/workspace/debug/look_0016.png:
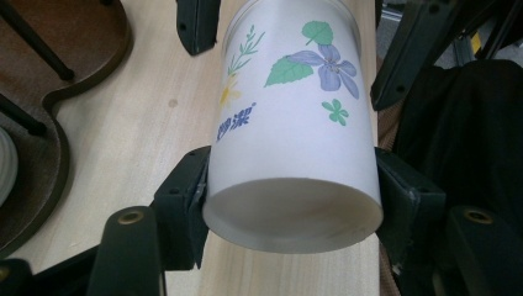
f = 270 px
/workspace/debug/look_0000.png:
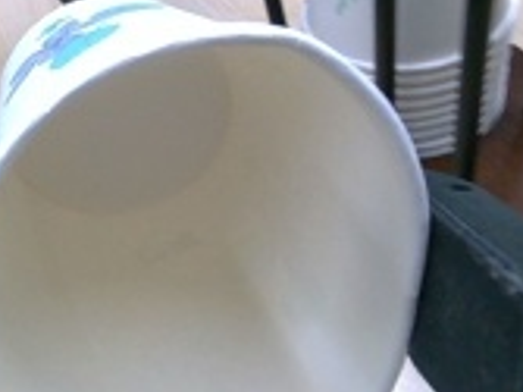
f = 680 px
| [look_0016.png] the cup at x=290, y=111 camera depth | 2.6 inches. |
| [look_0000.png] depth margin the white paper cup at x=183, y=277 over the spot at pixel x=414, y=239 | 1.8 inches. |
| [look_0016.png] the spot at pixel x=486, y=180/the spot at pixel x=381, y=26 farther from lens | The spot at pixel x=381, y=26. |
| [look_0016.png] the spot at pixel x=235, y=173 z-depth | 2.5 inches. |
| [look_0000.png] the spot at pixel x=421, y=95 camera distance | 9.6 inches. |
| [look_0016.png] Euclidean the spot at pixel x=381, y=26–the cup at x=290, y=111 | 52.9 inches. |
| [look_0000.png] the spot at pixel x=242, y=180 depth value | 5.8 inches. |
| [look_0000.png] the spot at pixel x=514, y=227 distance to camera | 3.4 inches. |
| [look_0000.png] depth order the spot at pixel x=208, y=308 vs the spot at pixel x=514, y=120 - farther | The spot at pixel x=514, y=120. |
